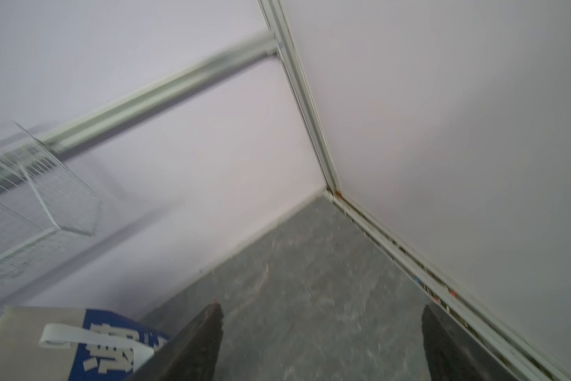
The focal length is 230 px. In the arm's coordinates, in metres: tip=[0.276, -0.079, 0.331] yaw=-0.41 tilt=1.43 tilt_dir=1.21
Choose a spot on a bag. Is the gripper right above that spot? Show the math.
Bag: at (43, 355)
Where the gripper would land: below the picture
Gap right in the picture ≈ -0.369 m
Gap up in the picture ≈ 0.064 m
Picture right, in the arm's axes = (cos(yaw), sin(yaw)) = (cos(-0.41), sin(-0.41)) = (0.917, -0.399)
Picture up, in the arm's axes = (-sin(yaw), cos(yaw)) = (0.399, 0.917)
Move = gap right × picture right + gap up × picture up = -0.369 × (0.917, -0.399) + 0.064 × (0.399, 0.917) = (-0.313, 0.206) m
Goal = tip + move = (0.276, -0.079) + (-0.313, 0.206) = (-0.037, 0.127) m
Length of the move = √((-0.313)² + 0.206²) = 0.375 m
Lined up (within 0.02 m)? 0.375 ≥ 0.02, so no
